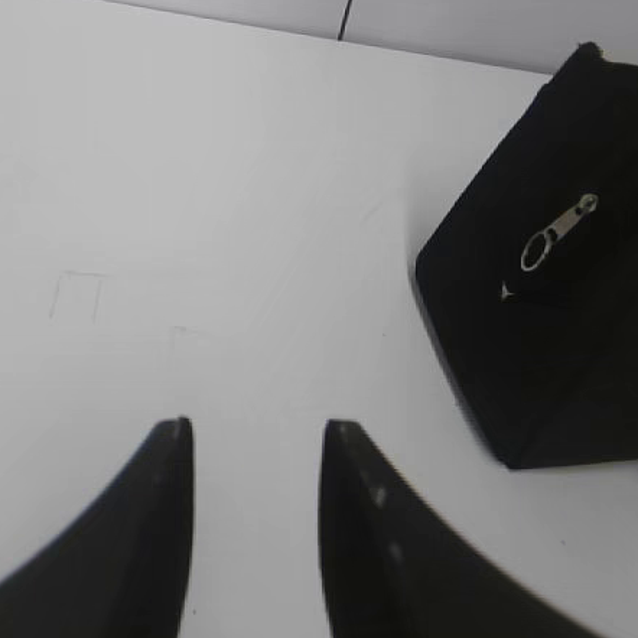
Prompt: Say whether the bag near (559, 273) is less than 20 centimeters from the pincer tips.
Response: Nope

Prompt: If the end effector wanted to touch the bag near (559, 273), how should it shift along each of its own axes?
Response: 15.3 centimeters right, 4.8 centimeters down, 23.6 centimeters forward

